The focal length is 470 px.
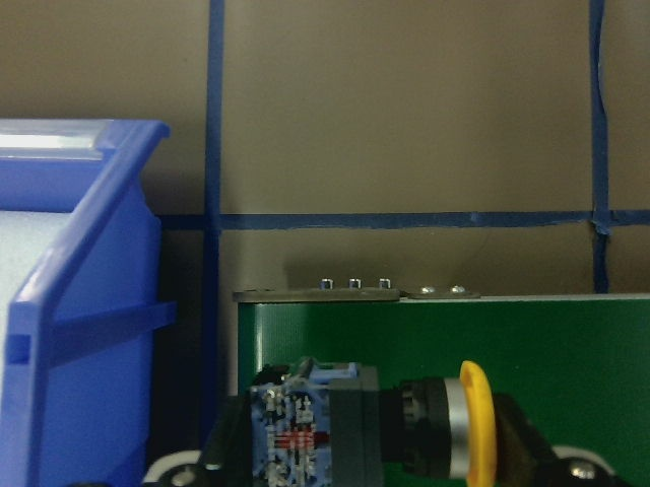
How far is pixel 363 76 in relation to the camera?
0.303 meters

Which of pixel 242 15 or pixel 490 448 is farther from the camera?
pixel 242 15

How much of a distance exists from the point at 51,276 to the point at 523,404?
0.688ft

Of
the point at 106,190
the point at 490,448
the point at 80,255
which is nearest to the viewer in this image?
the point at 490,448

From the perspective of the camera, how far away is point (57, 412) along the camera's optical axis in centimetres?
18.2

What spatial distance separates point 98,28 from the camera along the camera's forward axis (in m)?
0.310

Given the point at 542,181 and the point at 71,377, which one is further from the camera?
the point at 542,181

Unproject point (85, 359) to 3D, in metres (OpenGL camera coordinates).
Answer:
(-0.103, -0.049, -0.201)

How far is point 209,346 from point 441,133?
0.199m

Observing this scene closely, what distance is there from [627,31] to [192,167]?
0.292 metres

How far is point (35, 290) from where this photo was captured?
6.50 inches

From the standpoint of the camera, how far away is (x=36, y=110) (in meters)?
0.308

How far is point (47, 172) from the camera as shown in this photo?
245 mm

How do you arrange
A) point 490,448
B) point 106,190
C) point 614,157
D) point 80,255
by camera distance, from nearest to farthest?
point 490,448, point 80,255, point 106,190, point 614,157

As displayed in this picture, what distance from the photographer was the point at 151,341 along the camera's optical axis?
28.7 centimetres

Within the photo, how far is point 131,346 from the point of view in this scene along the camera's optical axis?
25.3cm

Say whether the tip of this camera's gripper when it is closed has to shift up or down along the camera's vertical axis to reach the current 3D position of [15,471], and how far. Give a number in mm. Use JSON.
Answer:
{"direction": "down", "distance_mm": 19}

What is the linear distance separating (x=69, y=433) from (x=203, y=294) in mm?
118

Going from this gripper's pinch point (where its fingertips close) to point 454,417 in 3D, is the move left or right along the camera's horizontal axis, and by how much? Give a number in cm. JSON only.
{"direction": "right", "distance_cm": 2.4}

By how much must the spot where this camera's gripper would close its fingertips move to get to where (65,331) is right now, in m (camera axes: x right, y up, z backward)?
(-0.112, 0.025, -0.018)

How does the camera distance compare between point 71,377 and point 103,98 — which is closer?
point 71,377

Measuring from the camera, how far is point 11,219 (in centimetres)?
27.8

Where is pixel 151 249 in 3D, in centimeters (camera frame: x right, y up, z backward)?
(-10.5, -0.2, -28.1)

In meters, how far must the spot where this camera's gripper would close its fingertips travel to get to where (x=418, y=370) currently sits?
0.071

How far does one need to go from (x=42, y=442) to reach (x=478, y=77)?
298mm

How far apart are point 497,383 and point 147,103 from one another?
0.871 ft

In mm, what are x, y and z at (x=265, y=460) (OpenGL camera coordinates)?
(-18, -63, -138)
